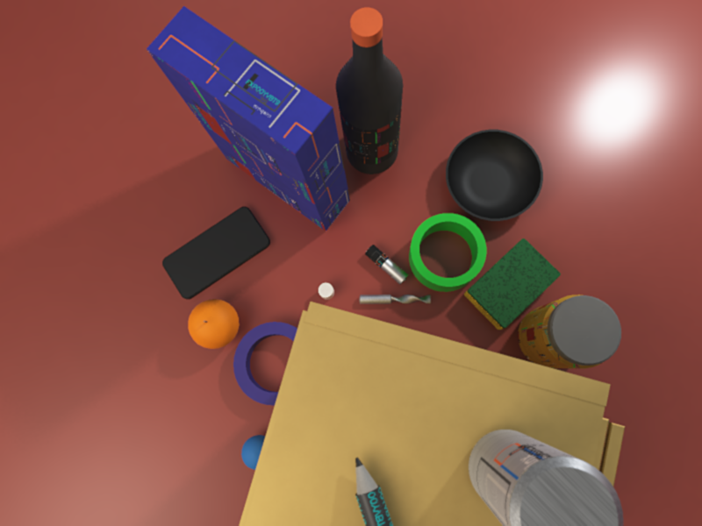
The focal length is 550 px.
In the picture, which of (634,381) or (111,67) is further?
(111,67)

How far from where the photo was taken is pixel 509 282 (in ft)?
2.368

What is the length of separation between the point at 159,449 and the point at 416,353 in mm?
487

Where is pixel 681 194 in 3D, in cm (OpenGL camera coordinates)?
(45.9, 9.6, -76.8)

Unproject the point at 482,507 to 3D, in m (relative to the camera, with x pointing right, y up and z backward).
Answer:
(0.091, -0.170, -0.385)

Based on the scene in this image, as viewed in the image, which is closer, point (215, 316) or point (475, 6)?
point (215, 316)

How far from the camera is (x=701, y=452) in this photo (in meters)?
0.703

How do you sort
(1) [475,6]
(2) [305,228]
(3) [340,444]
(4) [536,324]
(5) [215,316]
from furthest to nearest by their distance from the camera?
(1) [475,6] > (2) [305,228] > (5) [215,316] > (4) [536,324] > (3) [340,444]

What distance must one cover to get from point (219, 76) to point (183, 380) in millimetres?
424

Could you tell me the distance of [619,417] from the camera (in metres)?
0.716

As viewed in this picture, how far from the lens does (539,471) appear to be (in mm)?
263

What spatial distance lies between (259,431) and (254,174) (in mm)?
350

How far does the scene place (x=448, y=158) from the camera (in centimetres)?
76.2

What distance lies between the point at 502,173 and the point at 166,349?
532 millimetres

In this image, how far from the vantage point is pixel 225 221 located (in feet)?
2.584

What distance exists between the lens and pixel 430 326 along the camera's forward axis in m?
0.752

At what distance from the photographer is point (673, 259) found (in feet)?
2.465

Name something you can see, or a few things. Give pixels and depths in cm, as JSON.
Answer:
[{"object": "jar", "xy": [570, 333], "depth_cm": 60.3}, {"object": "bottle", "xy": [369, 97], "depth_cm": 59.4}, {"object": "cap", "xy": [326, 291], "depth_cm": 74.5}, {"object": "box", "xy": [256, 116], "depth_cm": 51.3}]
